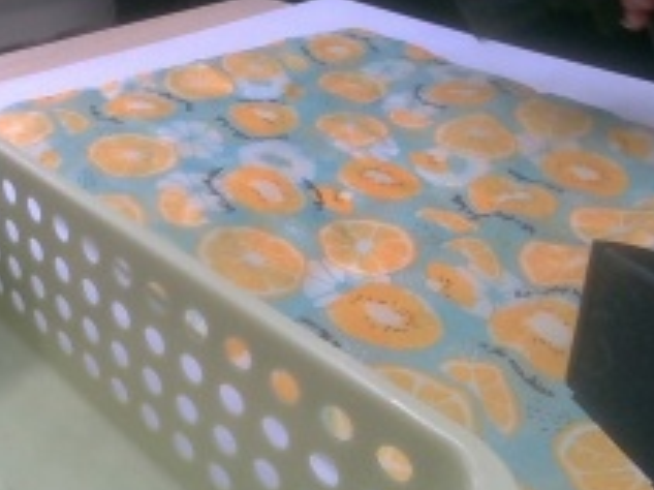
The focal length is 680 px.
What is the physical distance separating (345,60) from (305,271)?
0.899ft

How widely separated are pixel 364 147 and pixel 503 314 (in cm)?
15.2

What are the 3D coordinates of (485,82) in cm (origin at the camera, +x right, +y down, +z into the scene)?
(11.5, -12.3, 53.3)

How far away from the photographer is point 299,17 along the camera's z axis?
2.069ft

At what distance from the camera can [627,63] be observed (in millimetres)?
603

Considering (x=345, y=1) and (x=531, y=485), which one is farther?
(x=345, y=1)

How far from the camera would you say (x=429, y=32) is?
62.1 centimetres

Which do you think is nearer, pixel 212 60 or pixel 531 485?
pixel 531 485

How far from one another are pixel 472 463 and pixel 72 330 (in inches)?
5.39

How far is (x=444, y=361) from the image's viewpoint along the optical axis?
27.9 cm

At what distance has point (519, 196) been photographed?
1.297 feet

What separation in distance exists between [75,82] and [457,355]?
321 mm

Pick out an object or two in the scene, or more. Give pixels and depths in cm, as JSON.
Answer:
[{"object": "bag", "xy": [379, 227], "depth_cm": 35.1}]

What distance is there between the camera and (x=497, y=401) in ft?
0.88

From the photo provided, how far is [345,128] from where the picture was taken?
0.44 m

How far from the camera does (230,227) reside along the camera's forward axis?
1.083ft

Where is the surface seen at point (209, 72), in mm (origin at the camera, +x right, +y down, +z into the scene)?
(-86, -126, 482)

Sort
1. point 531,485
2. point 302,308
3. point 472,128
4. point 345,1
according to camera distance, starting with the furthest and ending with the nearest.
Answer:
1. point 345,1
2. point 472,128
3. point 302,308
4. point 531,485
